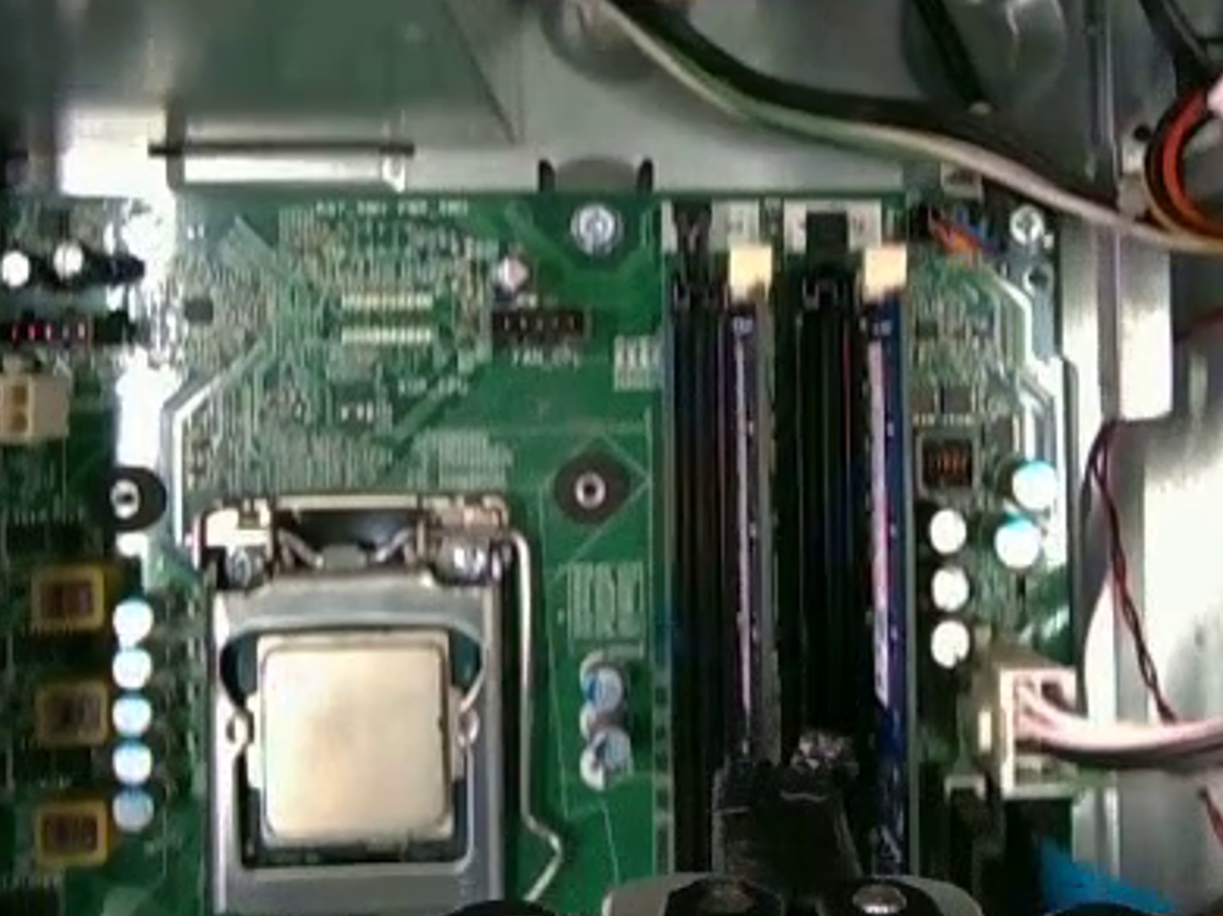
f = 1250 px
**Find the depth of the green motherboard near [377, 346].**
About 20.4 centimeters from the camera.

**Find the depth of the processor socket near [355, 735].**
About 19.6 centimeters from the camera.

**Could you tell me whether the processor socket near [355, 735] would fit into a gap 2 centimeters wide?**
no

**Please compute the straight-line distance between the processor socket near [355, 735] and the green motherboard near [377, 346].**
Around 6.2 centimeters.

